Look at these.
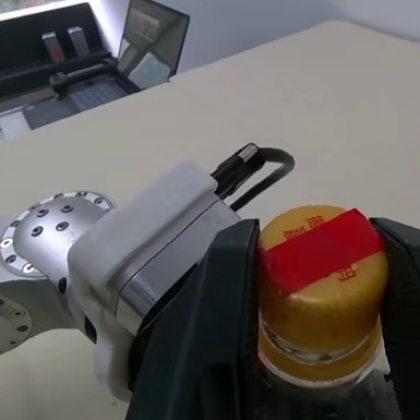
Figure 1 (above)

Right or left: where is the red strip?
right

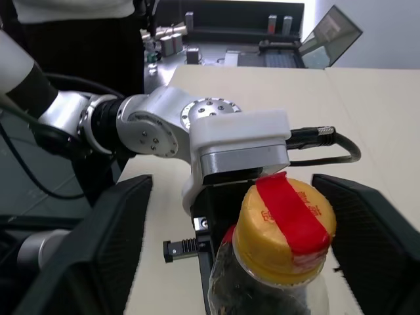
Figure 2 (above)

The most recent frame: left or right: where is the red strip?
right

